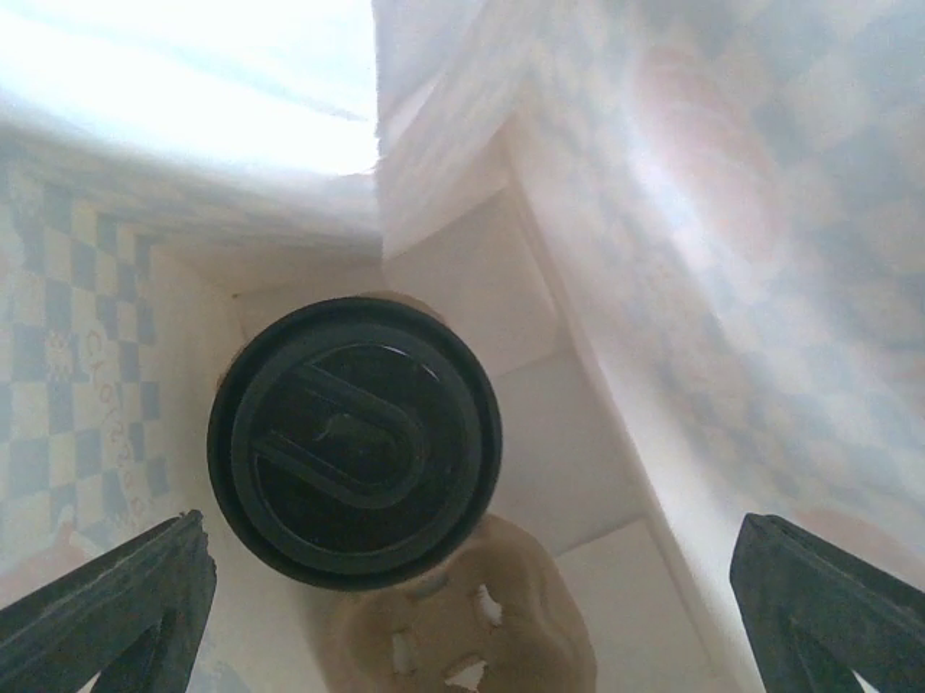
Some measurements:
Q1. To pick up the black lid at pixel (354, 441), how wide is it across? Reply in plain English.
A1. Somewhere near 85 millimetres.

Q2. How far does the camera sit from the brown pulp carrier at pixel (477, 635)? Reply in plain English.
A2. The camera is 277 millimetres from the brown pulp carrier at pixel (477, 635).

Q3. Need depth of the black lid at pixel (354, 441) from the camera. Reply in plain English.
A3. Somewhere near 166 millimetres.

